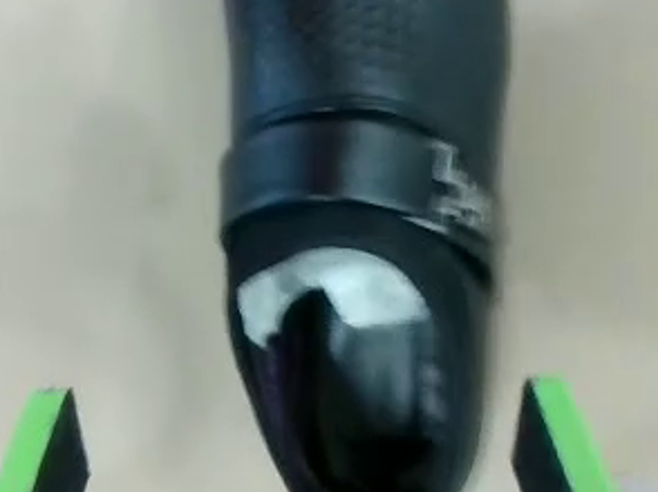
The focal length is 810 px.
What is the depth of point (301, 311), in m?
0.21
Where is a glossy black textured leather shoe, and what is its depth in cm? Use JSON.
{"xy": [365, 3], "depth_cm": 21.6}
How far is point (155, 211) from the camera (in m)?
0.32
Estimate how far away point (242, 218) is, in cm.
21.2
